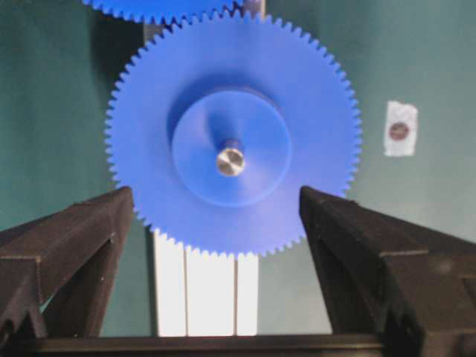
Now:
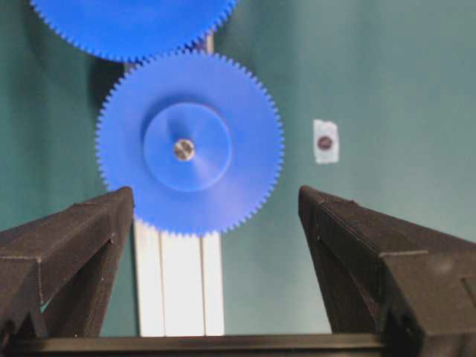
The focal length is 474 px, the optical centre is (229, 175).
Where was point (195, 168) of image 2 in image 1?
[241, 178]
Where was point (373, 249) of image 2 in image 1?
on the gripper
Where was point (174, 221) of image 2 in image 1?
[209, 239]
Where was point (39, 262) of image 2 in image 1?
on the gripper
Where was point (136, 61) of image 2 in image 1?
[163, 24]
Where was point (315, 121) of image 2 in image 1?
[390, 103]
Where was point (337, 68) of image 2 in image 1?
[426, 33]
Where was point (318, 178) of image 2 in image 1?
[386, 174]
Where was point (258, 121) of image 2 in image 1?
[329, 116]
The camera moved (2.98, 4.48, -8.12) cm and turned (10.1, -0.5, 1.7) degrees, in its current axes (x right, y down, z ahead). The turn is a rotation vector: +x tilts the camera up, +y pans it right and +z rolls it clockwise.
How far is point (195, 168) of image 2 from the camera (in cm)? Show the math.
Match in image 1: (241, 178)
Lens distortion: small
Corrected for the turn = (241, 178) rotated by (-10.1, 0.5, -1.7) degrees = (247, 262)
Parallax in y = 262 - 168 = 94 px
Pixels from centre = 262 - 175 = 87 px
Depth = (focal length * move down - pixels from centre * move ahead) / parallax = (474 * 4.48 - 87 * (-8.12)) / 94 = (2123.52 - (-706.44)) / 94 = 2829.96 / 94 = 30.1 cm
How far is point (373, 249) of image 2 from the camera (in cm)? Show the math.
Match in image 1: it moves with the camera, so can't triangulate
Depth by eye ≈ 10.0 cm
